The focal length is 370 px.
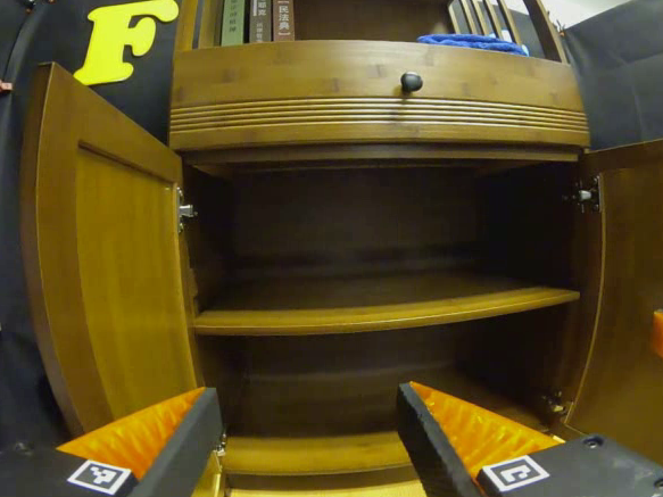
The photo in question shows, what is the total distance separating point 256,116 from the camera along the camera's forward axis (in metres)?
0.380

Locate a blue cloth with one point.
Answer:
[472, 42]

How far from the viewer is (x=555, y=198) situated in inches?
19.41

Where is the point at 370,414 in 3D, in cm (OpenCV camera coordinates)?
(8.0, 37.0, 64.4)

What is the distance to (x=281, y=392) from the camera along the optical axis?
2.453 feet

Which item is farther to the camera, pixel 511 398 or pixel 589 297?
pixel 511 398

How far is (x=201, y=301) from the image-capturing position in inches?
18.50

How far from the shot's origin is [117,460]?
0.260 ft

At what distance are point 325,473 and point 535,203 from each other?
23.97 inches

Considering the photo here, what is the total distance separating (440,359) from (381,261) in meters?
0.326

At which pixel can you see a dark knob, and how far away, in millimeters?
[412, 80], 371 millimeters

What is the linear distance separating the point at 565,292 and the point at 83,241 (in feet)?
1.854

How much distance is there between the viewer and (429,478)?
0.095m

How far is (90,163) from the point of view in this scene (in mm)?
162

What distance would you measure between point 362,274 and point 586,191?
1.564 feet

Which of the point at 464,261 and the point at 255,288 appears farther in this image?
the point at 464,261

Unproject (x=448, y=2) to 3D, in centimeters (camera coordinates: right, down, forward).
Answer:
(33.6, -73.5, 73.0)

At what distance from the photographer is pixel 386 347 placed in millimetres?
812
